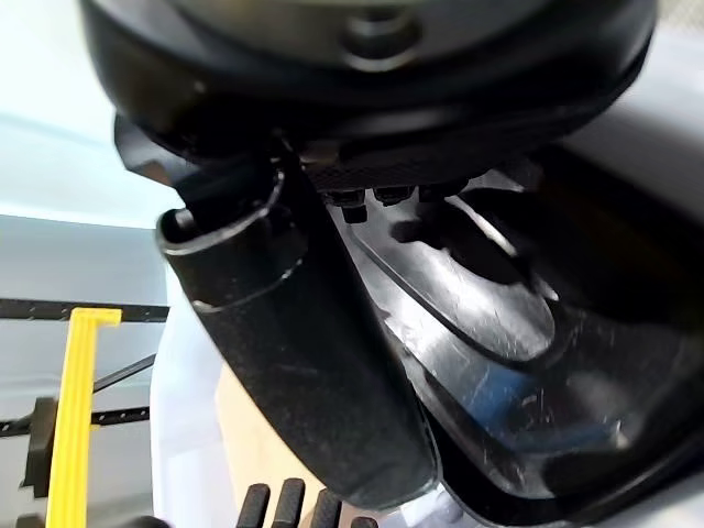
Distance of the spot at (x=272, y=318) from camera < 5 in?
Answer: Yes.
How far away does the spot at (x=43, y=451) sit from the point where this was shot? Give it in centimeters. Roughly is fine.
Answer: Its depth is about 55 cm.
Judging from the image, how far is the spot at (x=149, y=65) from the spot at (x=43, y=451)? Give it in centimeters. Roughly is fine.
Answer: The distance is about 77 cm.
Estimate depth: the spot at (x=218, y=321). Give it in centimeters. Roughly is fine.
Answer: Around 6 cm.
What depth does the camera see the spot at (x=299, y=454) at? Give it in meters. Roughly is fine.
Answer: Close to 0.08 m.
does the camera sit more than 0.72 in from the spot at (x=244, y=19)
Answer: Yes.
